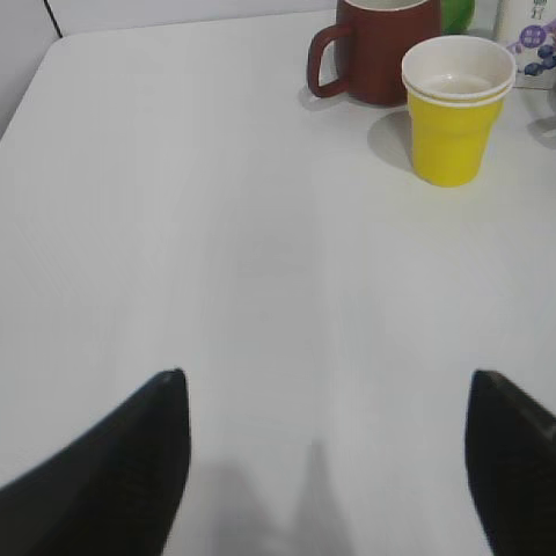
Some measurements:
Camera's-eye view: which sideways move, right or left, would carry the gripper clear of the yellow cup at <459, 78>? left
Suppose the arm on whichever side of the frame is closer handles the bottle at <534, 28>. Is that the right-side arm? yes
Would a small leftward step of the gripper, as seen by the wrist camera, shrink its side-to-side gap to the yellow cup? no
